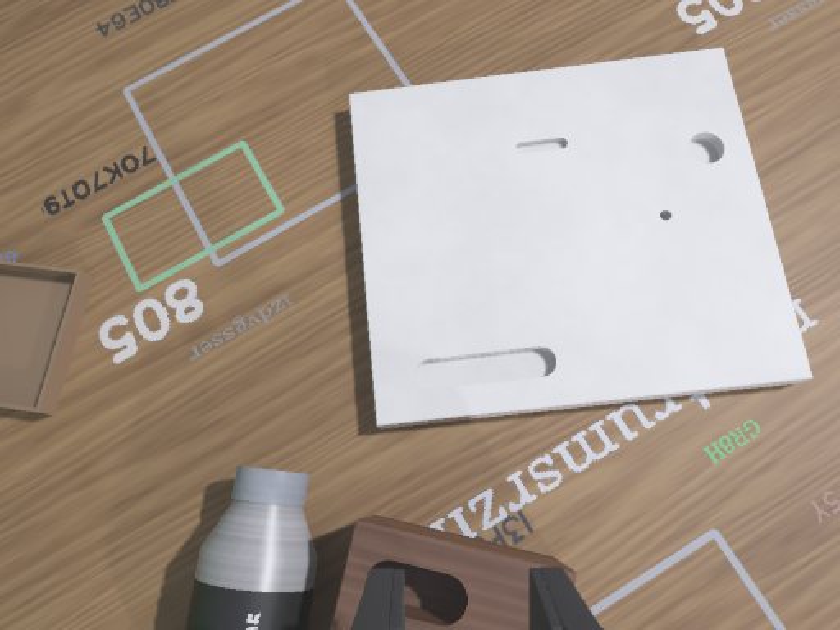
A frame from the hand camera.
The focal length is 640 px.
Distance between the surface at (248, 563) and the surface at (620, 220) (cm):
21.9 cm
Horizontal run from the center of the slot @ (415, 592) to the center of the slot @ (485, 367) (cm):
9.2 cm
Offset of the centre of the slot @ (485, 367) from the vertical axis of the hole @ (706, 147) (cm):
15.2 cm
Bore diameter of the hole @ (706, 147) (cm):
1.7 cm
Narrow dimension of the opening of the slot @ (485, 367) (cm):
1.4 cm
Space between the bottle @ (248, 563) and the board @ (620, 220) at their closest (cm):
3.5 cm
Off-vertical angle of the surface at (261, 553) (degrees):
60 degrees
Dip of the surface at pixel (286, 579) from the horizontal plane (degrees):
45 degrees
